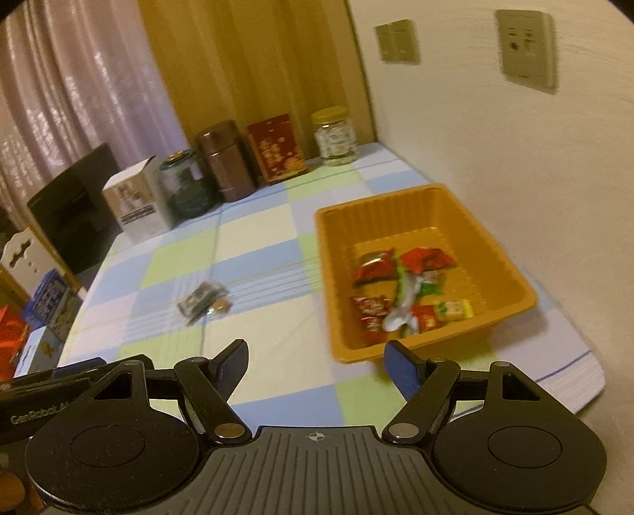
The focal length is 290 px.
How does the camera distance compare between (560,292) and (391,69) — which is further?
(391,69)

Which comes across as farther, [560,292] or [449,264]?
[449,264]

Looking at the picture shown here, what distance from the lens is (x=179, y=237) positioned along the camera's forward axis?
66.5cm

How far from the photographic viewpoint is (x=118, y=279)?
1.978ft

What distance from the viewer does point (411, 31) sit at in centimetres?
36.3

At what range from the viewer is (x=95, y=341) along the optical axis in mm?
457

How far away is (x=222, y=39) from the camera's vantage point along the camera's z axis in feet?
1.751

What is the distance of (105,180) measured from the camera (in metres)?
0.847

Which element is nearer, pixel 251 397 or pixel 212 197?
pixel 251 397

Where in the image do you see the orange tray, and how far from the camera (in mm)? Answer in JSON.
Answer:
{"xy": [511, 277], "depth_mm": 268}

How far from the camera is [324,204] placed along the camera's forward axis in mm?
596

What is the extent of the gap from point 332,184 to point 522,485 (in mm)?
665

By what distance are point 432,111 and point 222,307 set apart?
0.488 metres

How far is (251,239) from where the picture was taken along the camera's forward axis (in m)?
0.568

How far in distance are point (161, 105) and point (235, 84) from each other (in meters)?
0.968

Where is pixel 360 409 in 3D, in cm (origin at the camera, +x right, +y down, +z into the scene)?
(4.6, 13.6, 27.7)

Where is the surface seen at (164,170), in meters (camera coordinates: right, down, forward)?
(-0.372, -0.258, 0.635)

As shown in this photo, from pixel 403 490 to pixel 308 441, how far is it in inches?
0.88
